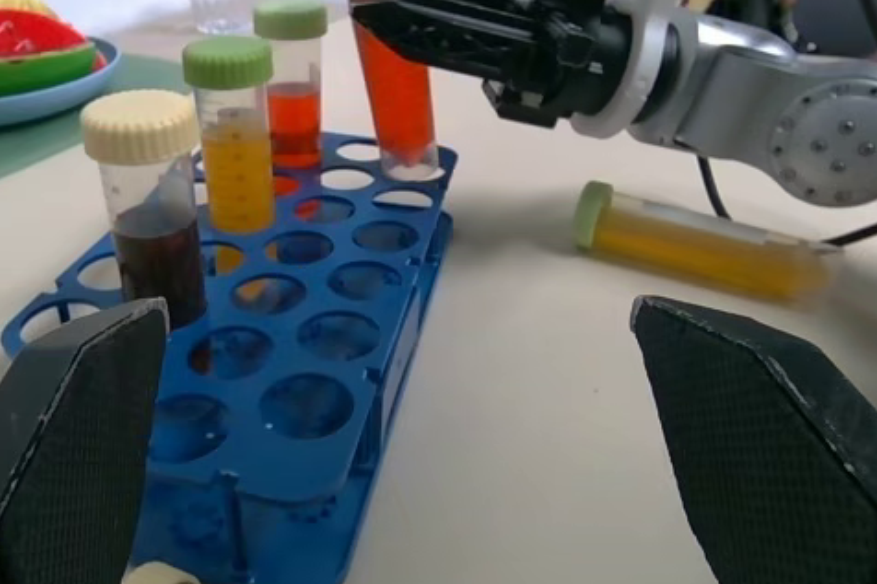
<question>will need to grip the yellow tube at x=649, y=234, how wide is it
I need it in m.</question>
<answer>0.031</answer>
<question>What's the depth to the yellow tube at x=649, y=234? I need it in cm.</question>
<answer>35.5</answer>
